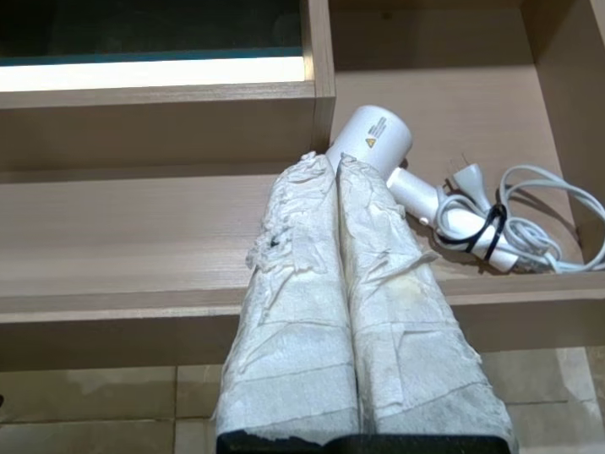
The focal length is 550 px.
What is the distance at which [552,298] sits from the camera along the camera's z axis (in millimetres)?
322

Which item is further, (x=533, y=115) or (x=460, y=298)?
(x=533, y=115)

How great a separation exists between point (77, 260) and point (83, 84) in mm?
227

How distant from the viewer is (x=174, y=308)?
305 mm

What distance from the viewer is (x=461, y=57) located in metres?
0.60

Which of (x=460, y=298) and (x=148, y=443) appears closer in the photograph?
(x=460, y=298)

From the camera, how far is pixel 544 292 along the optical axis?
12.71 inches

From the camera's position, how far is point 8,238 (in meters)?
0.52

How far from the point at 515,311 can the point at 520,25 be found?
1.346ft

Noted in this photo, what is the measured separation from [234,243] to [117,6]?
365mm

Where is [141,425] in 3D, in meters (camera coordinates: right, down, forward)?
(-0.200, 0.245, 0.677)

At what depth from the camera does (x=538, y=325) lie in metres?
0.39

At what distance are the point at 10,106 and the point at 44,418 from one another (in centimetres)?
41.5

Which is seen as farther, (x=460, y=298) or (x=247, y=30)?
(x=247, y=30)

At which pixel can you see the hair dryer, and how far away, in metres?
[373, 138], 0.490 metres

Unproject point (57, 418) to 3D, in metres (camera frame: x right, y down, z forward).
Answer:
(-0.304, 0.237, 0.672)

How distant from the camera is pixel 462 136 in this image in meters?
0.57

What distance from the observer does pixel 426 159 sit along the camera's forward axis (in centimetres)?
55.8
